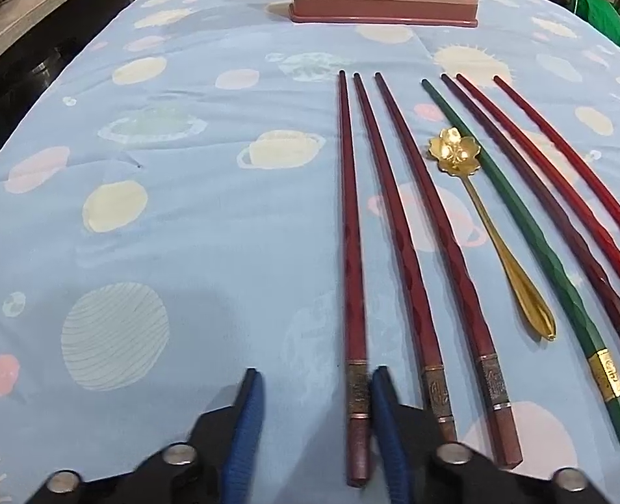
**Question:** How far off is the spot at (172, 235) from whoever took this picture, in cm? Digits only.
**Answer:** 16.7

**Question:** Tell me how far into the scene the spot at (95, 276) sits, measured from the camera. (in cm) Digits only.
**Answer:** 15.5

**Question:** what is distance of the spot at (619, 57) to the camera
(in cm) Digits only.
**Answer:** 34.4

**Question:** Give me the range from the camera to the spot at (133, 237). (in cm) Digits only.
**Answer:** 16.7

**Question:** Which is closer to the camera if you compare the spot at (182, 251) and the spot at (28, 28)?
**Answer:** spot at (182, 251)

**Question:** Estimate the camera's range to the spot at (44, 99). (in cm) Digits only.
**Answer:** 26.5

